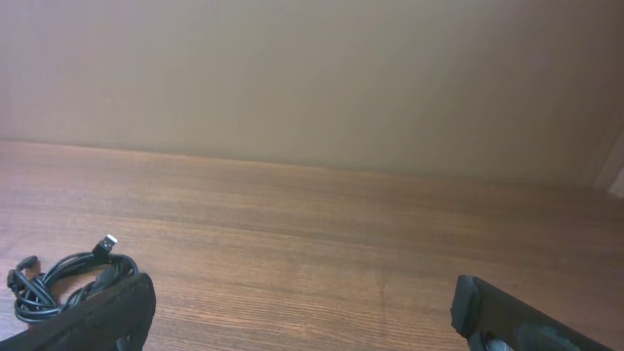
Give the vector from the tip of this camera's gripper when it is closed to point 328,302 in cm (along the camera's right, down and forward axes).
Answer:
(2.0, 9.6, 22.8)

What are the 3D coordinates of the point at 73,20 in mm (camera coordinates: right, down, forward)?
(-425, -278, 565)

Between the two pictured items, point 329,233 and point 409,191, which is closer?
point 329,233

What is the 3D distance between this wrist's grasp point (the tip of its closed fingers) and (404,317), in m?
0.259

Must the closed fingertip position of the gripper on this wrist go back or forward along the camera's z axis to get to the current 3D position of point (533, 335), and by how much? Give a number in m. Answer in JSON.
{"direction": "back", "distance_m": 0.030}

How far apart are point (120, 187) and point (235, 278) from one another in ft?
0.971

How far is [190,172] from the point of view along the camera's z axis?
22.77 inches

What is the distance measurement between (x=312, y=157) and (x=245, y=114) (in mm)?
155

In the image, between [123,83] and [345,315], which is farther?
[123,83]

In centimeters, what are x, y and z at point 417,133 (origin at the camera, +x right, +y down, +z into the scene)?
(20.4, -7.8, 59.2)

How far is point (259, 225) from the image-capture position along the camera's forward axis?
437 millimetres

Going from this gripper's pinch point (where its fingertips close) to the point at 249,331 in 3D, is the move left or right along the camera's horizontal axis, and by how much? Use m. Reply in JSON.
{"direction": "left", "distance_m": 0.055}

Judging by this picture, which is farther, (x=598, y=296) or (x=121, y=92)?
(x=121, y=92)

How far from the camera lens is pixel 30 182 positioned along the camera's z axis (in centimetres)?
51.0

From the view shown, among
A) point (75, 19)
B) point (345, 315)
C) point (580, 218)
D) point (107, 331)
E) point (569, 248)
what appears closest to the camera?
point (107, 331)

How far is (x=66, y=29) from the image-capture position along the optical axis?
0.573 meters

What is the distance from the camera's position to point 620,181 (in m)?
0.575

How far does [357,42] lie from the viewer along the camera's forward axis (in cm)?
53.6

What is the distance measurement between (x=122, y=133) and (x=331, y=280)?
54.7 centimetres

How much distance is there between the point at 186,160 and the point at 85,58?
266 mm

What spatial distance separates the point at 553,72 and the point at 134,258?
0.690m

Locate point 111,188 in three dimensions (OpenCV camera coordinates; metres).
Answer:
(-0.319, 0.023, 0.508)

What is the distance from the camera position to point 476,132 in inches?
22.85

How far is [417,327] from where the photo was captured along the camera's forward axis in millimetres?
301

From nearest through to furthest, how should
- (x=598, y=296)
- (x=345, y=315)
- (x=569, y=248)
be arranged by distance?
(x=345, y=315) < (x=598, y=296) < (x=569, y=248)

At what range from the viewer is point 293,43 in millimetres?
546

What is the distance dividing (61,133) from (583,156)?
103.6 cm
